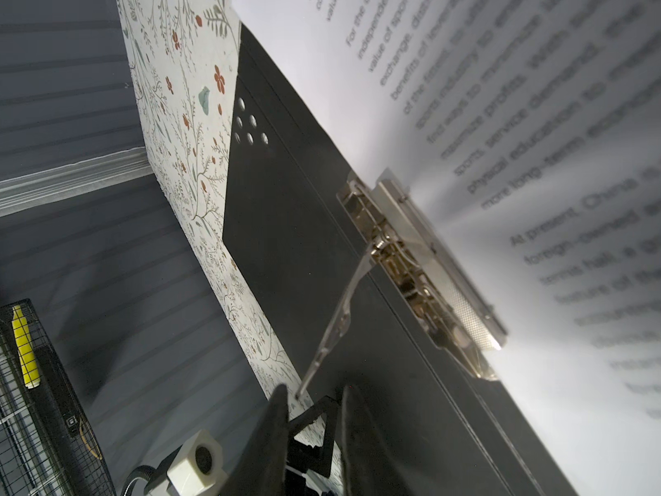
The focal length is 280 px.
what depth is the point at x=65, y=164 at
I need it in m. Tell me briefly.
It's 0.560 metres away.
Report the depth difference of the point at x=196, y=342 with respect to the point at x=546, y=245. I need it in m. Tell me briefly.
Something like 0.548 metres.
Tell me by how much the point at x=45, y=137 is farther from the camera than the point at x=402, y=265. I need it in m. Tell me briefly.
The point at x=45, y=137 sits 0.354 metres further back.
What's the distance to the point at x=248, y=285 from the camera position? I need it in m. Tell me briefly.
The camera is 0.355 metres from the point at x=248, y=285.
Depth estimate for the point at x=535, y=405, please. I need it in m. Tell me briefly.
0.109 metres or so.
Quick check: how far is the point at x=546, y=245 from the point at x=402, y=265? I need it in m. Tell me briefly.
I get 0.052 metres.
